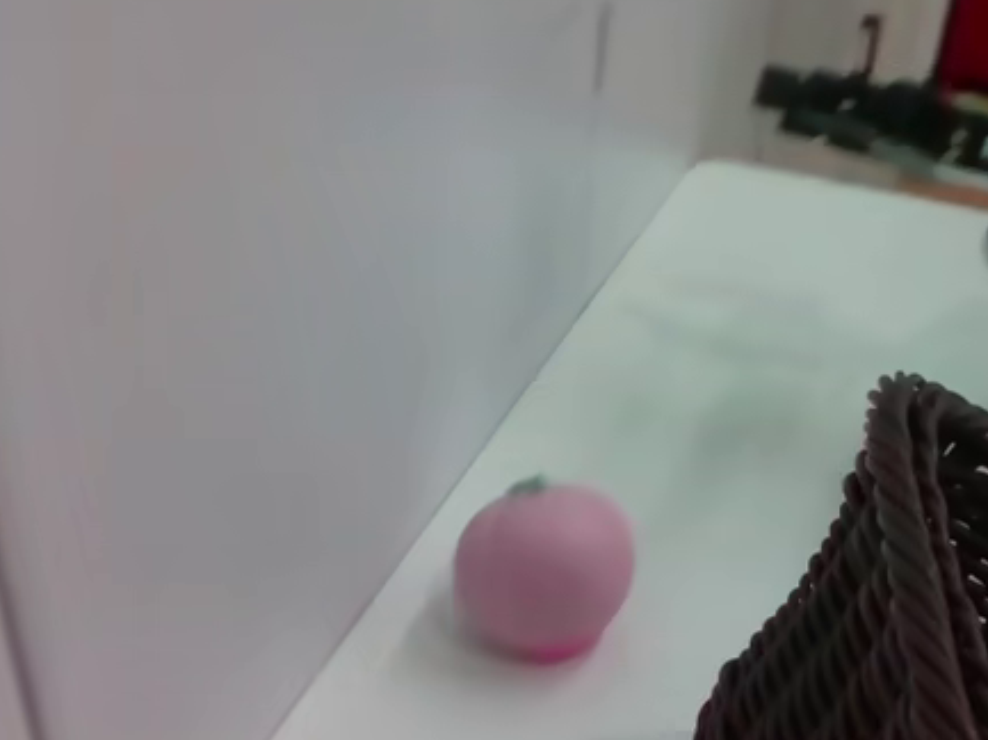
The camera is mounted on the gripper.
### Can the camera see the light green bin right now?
no

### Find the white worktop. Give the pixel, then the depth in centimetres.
(742, 380), 65.5 centimetres

